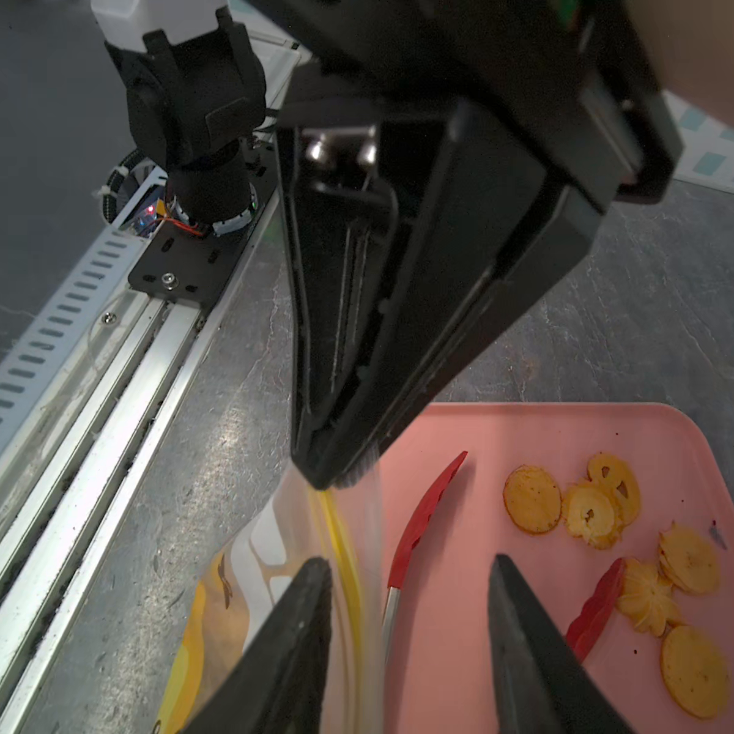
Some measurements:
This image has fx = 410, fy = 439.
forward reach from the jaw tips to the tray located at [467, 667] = 7.7 centimetres.
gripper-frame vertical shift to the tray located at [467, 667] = Down by 17.1 centimetres.
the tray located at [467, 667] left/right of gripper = Right.
